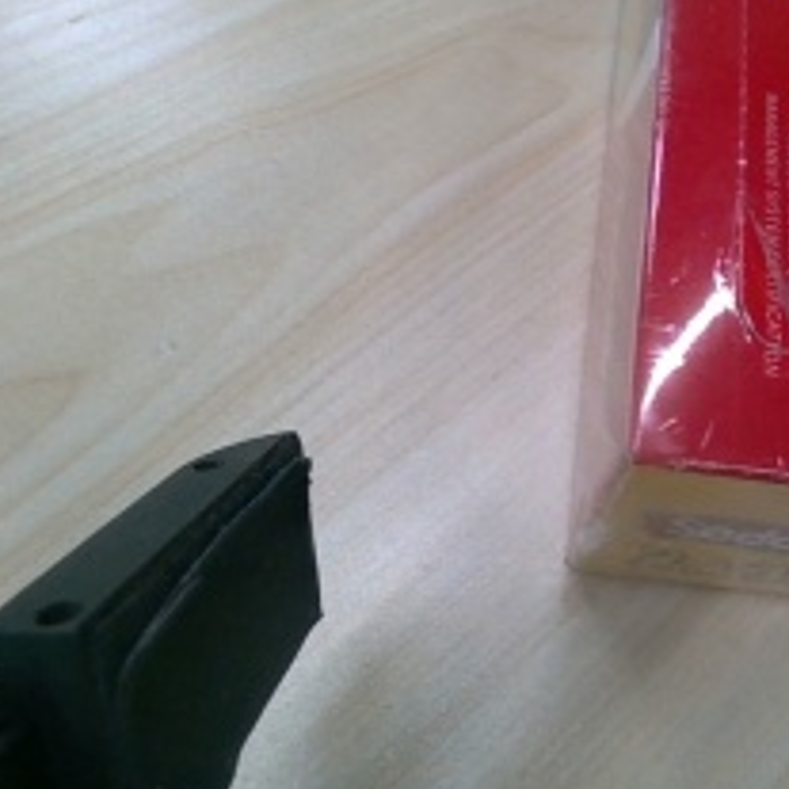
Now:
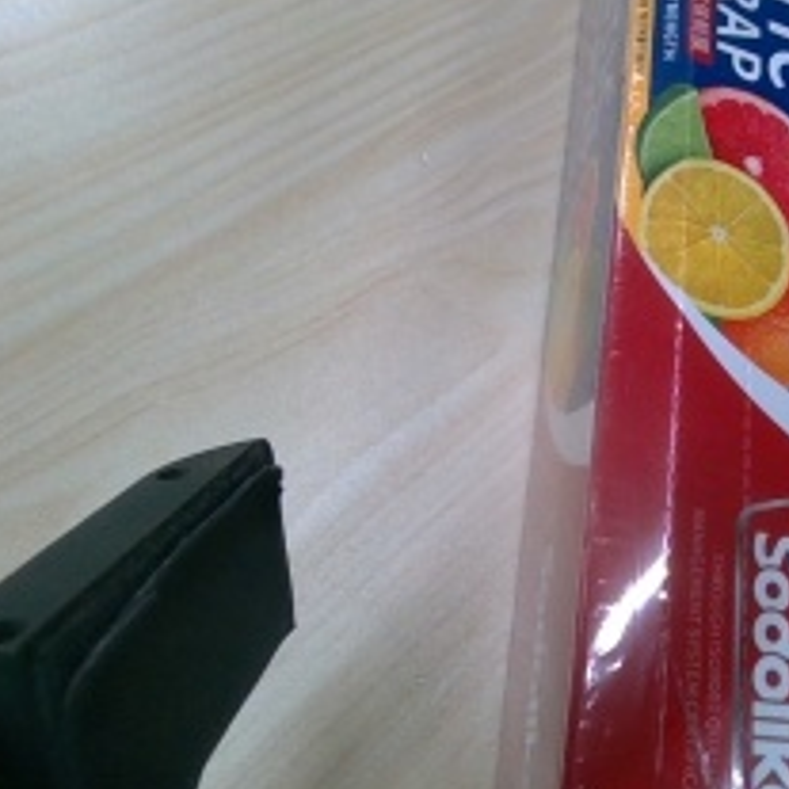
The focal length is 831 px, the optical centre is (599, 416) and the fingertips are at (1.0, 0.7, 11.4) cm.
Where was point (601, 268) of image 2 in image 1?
out of view
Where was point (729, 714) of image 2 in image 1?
out of view
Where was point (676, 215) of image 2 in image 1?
out of view
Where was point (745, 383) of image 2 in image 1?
out of view
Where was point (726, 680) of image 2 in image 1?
out of view
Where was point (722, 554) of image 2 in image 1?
out of view
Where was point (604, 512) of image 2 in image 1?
[672, 92]
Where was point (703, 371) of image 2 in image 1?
out of view
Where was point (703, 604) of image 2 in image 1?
[780, 171]
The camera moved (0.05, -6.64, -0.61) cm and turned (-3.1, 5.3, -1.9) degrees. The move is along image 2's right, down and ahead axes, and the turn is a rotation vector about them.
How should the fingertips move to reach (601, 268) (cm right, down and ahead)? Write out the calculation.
In image 1: out of view, so can't triangulate
Depth by eye: about 14.5 cm
Right of the camera = (x - centre x) * depth / focal length = (601 - 599) * 14.5 / 831 = 0.0 cm
Down from the camera = (y - centre y) * depth / focal length = (268 - 416) * 14.5 / 831 = -2.6 cm
From the fingertips = (right, down, depth) - fingertips = (0.0, -2.6, 14.5) - (1.0, 0.7, 11.4) = (-1.0, -3.3, 3.1) cm
Between the fingers? no
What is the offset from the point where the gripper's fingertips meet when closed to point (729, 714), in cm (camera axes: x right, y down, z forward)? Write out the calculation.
In image 1: out of view, so can't triangulate
Depth by eye: about 11.5 cm
Right of the camera = (x - centre x) * depth / focal length = (729 - 599) * 11.5 / 831 = 1.8 cm
Down from the camera = (y - centre y) * depth / focal length = (714 - 416) * 11.5 / 831 = 4.1 cm
From the fingertips = (right, down, depth) - fingertips = (1.8, 4.1, 11.5) - (1.0, 0.7, 11.4) = (0.8, 3.4, 0.1) cm
Between the fingers? no
